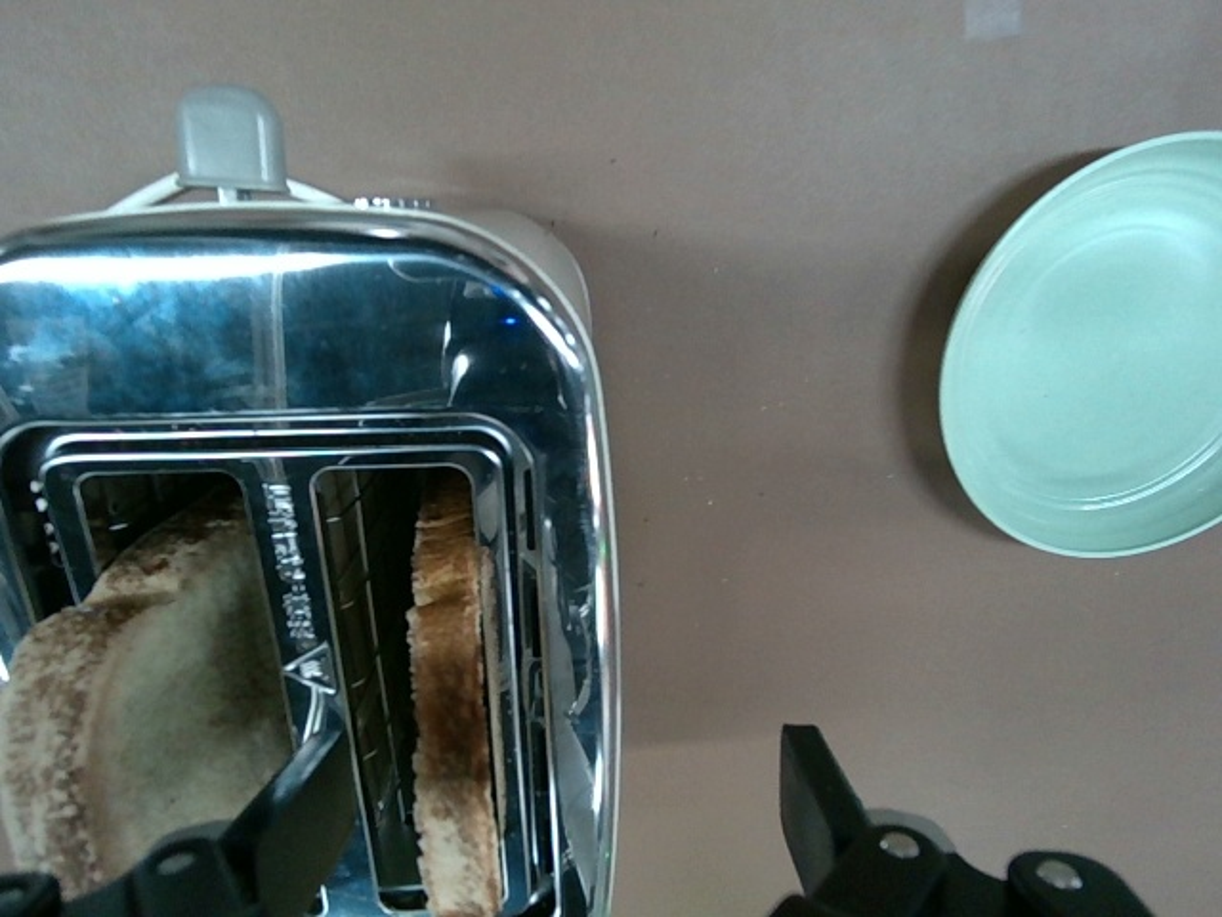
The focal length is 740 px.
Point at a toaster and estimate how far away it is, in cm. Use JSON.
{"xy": [273, 339], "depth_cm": 15.4}
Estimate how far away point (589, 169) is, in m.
0.319
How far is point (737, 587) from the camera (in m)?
0.393
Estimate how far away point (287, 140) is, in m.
0.306
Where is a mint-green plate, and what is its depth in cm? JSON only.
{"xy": [1083, 348], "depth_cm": 35.5}
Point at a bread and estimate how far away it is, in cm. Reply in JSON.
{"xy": [142, 702], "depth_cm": 16.0}
